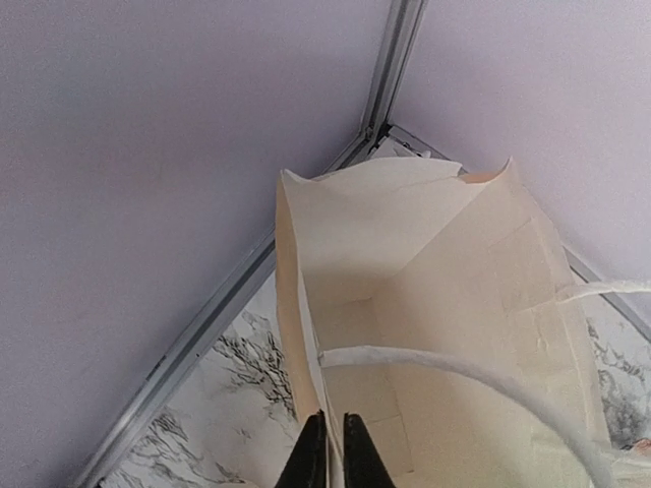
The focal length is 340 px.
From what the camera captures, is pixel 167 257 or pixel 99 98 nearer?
pixel 99 98

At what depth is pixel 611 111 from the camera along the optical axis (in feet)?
0.868

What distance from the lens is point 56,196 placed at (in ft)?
0.466

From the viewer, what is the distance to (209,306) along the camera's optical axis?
376mm

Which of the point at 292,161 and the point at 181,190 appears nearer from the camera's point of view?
the point at 181,190

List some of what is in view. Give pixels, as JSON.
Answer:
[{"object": "white handle", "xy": [458, 370]}]

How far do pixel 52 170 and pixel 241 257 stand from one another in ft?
0.914

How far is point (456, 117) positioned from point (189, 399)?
0.481 m

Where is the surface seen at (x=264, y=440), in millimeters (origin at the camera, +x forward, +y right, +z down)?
(324, -72, 203)

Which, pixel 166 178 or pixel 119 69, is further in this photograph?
pixel 166 178

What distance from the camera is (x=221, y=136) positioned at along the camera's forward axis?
0.802 ft

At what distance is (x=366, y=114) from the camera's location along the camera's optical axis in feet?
1.567

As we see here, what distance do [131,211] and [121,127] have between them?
0.066m

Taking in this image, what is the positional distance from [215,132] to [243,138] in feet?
0.125

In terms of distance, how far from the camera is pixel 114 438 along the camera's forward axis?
0.305 meters

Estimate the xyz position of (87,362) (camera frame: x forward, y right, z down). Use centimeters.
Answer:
(23.9, -21.5, 9.8)

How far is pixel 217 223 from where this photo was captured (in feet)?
1.044

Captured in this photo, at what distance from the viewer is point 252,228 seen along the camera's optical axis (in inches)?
15.48
